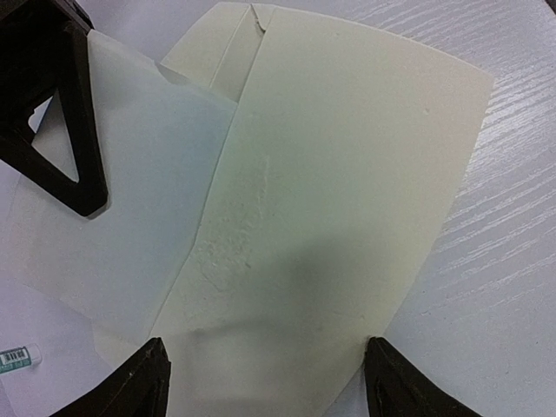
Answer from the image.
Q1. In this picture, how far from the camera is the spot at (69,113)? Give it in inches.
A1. 3.7 inches

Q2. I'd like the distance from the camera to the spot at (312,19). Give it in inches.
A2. 4.2 inches

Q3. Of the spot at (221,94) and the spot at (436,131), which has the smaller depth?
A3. the spot at (436,131)

